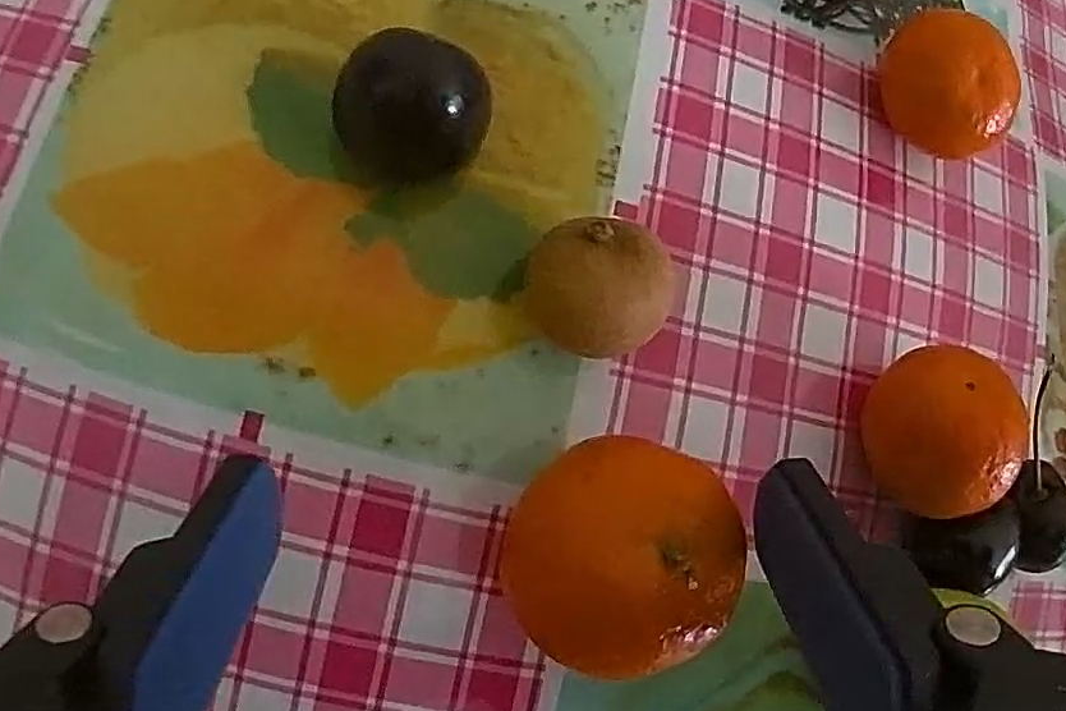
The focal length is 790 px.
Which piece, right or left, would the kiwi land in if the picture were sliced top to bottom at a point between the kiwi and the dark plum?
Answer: Right
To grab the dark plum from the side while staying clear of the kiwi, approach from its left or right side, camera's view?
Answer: Left
